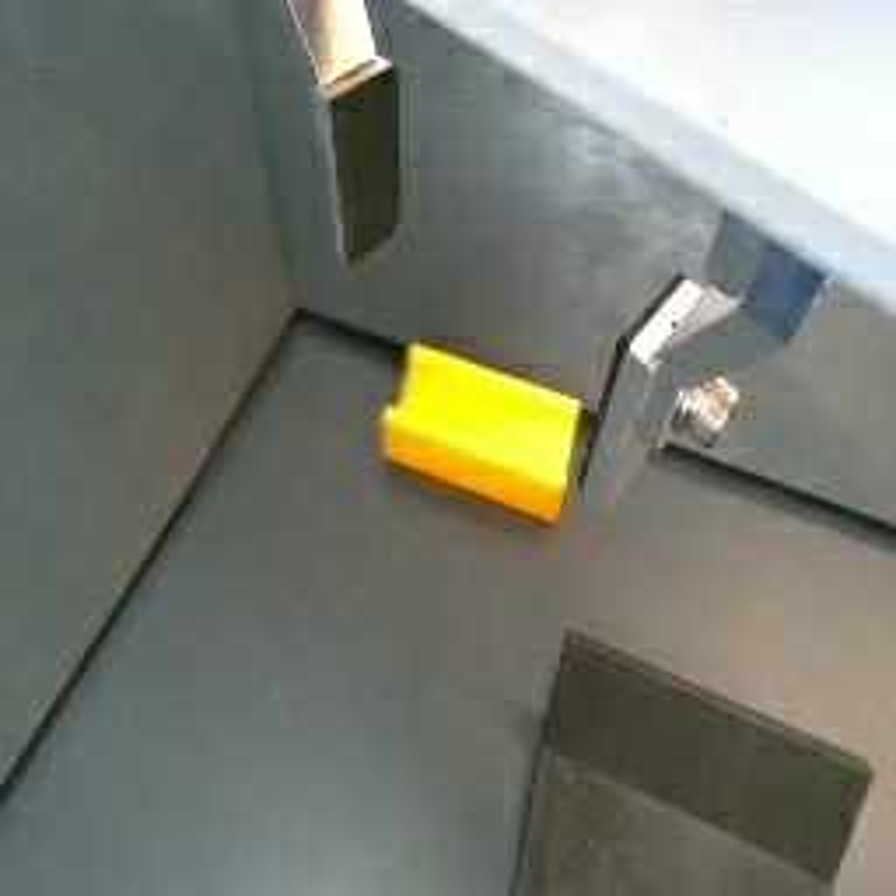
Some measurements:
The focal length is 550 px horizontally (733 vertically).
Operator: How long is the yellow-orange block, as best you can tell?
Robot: 4 inches
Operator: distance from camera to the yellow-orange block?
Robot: 12 inches
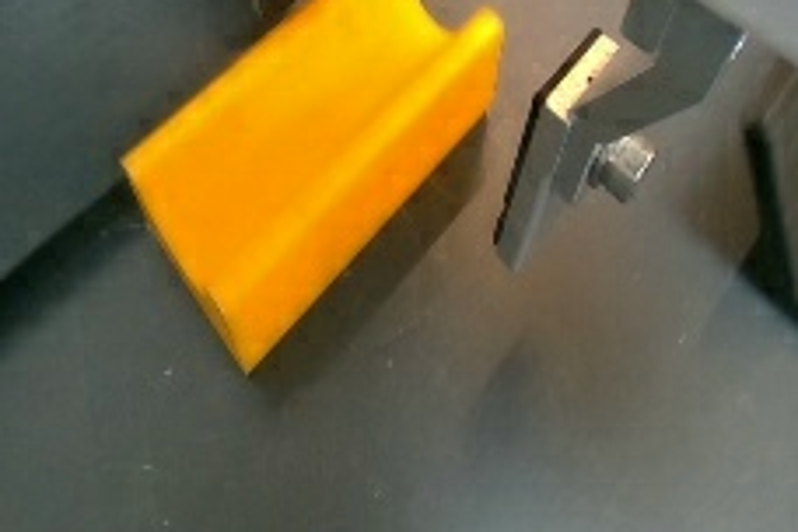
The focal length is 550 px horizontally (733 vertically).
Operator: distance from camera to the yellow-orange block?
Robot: 6 inches
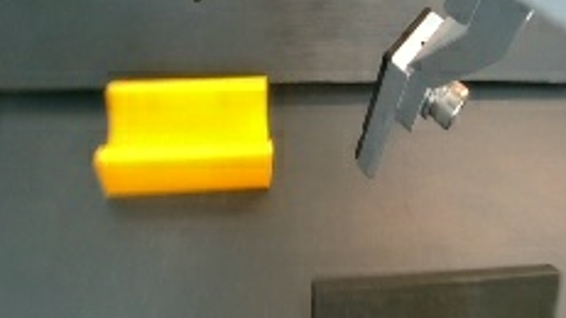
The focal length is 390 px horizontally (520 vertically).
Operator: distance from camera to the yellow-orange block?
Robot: 9 inches
